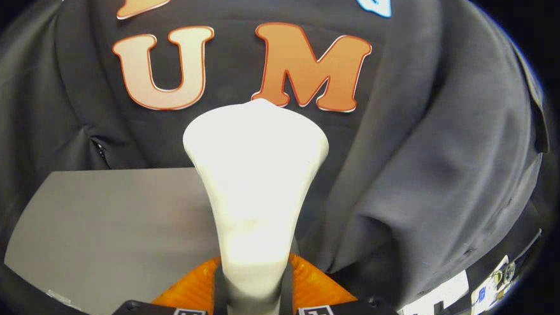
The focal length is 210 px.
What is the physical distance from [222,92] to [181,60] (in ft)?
0.685

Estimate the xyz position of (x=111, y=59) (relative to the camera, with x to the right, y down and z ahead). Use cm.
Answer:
(-62.4, -45.5, 48.8)

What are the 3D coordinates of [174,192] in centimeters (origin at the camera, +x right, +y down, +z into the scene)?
(-15.9, 6.0, 27.7)

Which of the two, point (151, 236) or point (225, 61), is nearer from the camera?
point (151, 236)

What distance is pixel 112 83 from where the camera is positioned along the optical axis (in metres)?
0.562

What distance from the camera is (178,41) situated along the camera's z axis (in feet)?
1.743

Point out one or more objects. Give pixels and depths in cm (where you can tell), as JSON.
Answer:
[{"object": "white garment steamer", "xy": [255, 190]}, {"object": "dark grey garment", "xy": [434, 172]}, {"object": "bare grey tabletop", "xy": [115, 229], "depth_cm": 19.8}, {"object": "booth wall", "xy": [32, 108]}]

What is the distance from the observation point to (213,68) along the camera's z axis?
24.65 inches

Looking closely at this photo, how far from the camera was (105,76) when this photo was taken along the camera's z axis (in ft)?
1.735

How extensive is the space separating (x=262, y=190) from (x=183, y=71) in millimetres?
704

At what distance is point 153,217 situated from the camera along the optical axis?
0.231 metres

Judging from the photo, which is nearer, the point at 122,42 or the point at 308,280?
the point at 308,280

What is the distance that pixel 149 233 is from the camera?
0.208 metres

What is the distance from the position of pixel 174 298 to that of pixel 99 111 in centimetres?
94.2

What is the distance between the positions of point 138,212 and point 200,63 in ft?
1.979

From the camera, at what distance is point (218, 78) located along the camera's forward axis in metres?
0.652

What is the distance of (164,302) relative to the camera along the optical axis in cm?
6.3

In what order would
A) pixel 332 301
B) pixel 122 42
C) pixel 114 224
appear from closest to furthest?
pixel 332 301, pixel 114 224, pixel 122 42
